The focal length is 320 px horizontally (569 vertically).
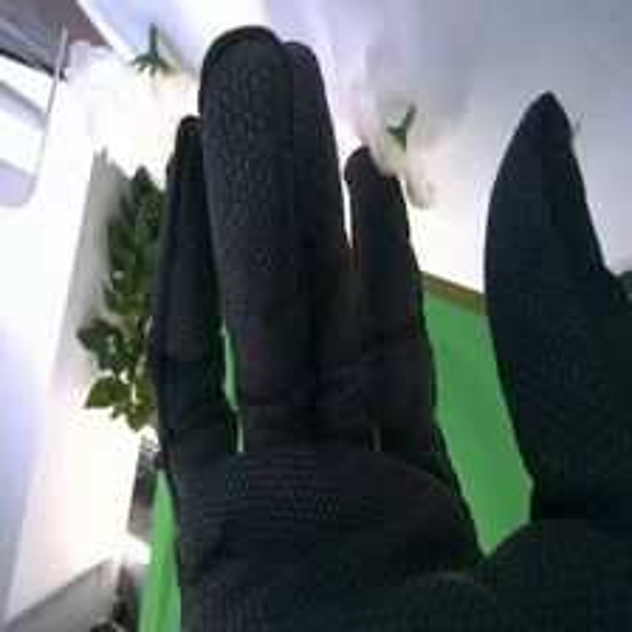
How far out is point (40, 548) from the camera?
2.356 meters

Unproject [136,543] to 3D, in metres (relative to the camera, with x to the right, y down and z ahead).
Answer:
(-1.817, 1.284, 3.150)

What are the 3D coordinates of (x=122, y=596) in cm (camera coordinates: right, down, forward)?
(-192.1, 155.5, 308.6)

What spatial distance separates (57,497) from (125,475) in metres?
0.653

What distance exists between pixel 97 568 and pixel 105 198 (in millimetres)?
1880

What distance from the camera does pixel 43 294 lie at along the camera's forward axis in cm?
230.9

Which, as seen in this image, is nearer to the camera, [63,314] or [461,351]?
[461,351]

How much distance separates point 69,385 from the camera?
2383 millimetres

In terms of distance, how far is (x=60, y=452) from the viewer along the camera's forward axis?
2395 millimetres

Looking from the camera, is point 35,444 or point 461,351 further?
point 35,444

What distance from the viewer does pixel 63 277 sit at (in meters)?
2.317

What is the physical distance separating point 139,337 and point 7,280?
0.884 meters

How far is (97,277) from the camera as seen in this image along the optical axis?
249.8cm

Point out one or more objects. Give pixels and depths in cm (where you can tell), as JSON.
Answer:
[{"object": "petals", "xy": [119, 105]}, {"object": "white panel", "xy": [49, 368], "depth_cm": 227.3}]

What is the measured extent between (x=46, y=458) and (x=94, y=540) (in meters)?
0.738

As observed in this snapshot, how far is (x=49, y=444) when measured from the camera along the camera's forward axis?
2.306 m

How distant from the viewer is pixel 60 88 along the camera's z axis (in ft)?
7.906

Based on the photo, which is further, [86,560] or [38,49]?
[86,560]
